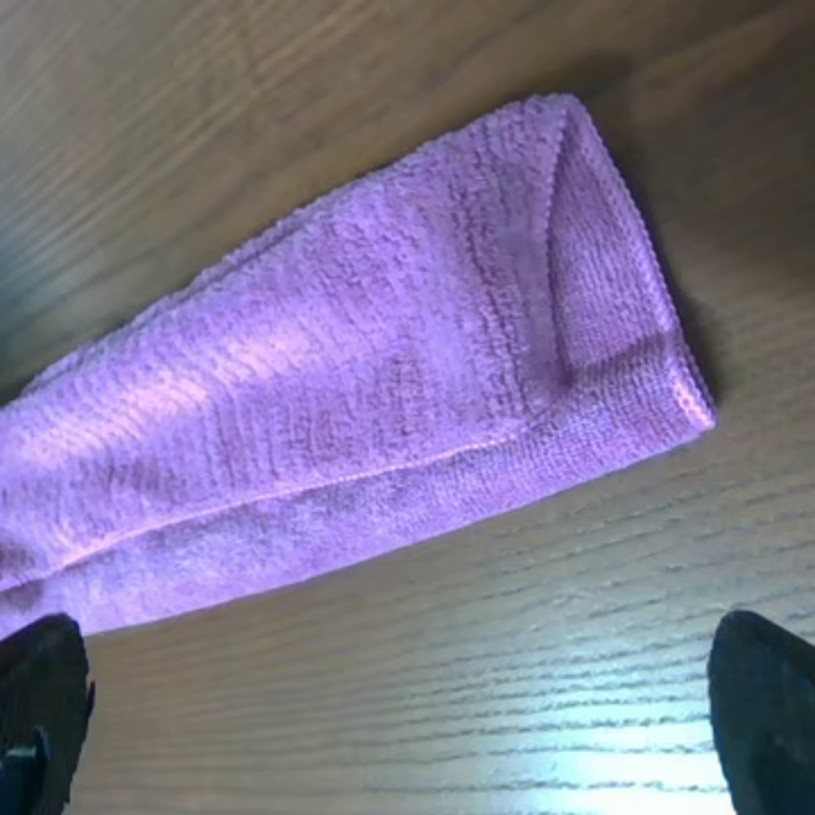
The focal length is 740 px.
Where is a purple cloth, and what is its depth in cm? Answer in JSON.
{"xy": [417, 365], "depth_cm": 20.1}
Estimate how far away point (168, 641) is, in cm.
28.2
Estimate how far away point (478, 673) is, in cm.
21.1
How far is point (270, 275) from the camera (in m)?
0.22
